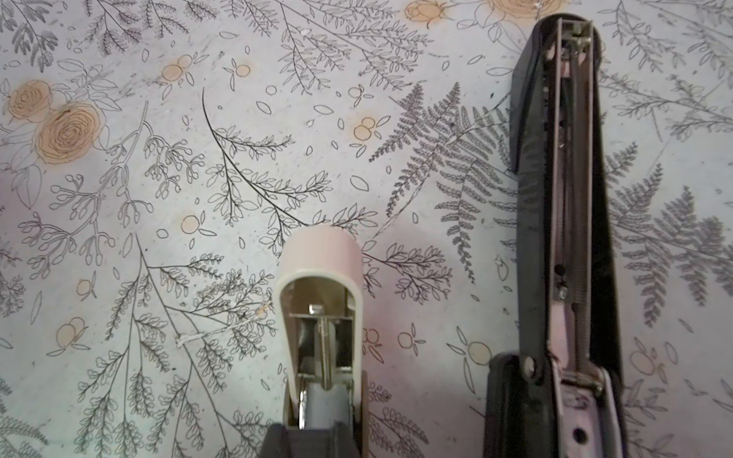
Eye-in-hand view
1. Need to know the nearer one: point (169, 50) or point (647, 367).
Between point (169, 50) and point (647, 367), the one more in the foreground is point (647, 367).
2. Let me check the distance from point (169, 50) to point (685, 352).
Point (169, 50) and point (685, 352) are 0.28 m apart.
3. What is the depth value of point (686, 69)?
From the lens, point (686, 69) is about 0.20 m away.
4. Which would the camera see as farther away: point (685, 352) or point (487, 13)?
Of point (685, 352) and point (487, 13), the camera is farther from point (487, 13).
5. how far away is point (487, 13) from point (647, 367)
Taking depth into account, point (647, 367) and point (487, 13) are 0.18 m apart.
